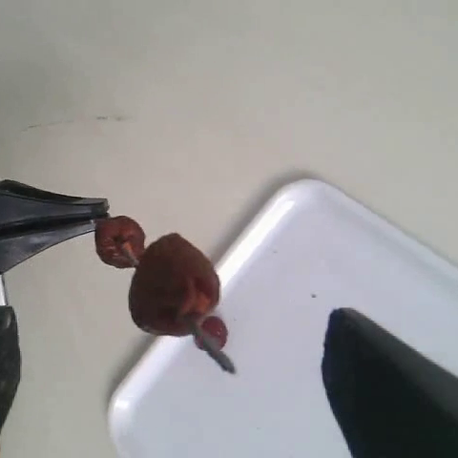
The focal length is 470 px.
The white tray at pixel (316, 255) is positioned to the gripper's right.
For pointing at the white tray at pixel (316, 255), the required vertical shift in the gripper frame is down.
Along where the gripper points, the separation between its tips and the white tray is 8.2 in.
